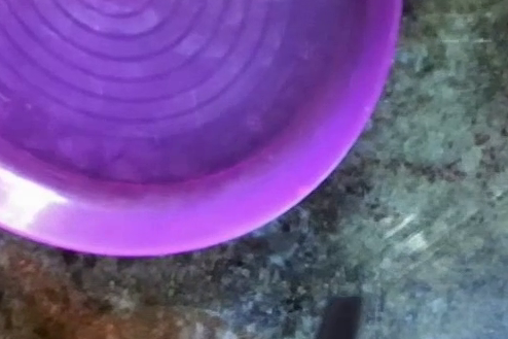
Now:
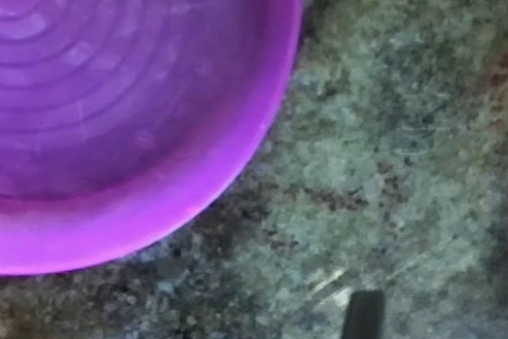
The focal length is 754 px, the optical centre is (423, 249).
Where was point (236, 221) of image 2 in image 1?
[340, 196]
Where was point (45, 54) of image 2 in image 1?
[159, 46]
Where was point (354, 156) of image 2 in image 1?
[452, 129]
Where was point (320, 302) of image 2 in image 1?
[422, 270]
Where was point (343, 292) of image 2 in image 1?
[444, 260]
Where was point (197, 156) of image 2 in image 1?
[304, 137]
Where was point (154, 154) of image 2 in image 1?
[263, 136]
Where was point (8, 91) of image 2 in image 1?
[127, 83]
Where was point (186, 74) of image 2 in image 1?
[290, 59]
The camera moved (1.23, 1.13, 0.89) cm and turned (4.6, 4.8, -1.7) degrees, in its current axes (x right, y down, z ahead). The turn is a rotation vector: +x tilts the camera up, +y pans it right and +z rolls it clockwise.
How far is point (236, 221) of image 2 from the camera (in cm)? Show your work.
Match in image 1: (340, 196)
Lens distortion: small
With the camera's turn undone = (340, 196) rotated by (-4.6, -4.8, 1.7) degrees = (276, 253)
Parallax in x = 276 − 236 = 40 px
Pixels from centre = 276 − 423 = -147 px
Depth = (focal length × move right − pixels from centre × move ahead) / parallax = (754 × 1.23 − (-147) × 0.89) / 40 = (927.42 − (-130.83)) / 40 = 1058.25 / 40 = 26.5 cm
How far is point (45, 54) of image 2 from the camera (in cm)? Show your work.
Match in image 1: (159, 46)
Lens distortion: small
With the camera's turn undone = (159, 46) rotated by (-4.6, -4.8, 1.7) degrees = (97, 95)
Parallax in x = 97 − 45 = 52 px
Pixels from centre = 97 − 423 = -326 px
Depth = (focal length × move right − pixels from centre × move ahead) / parallax = (754 × 1.23 − (-326) × 0.89) / 52 = (927.42 − (-290.14)) / 52 = 1217.56 / 52 = 23.4 cm
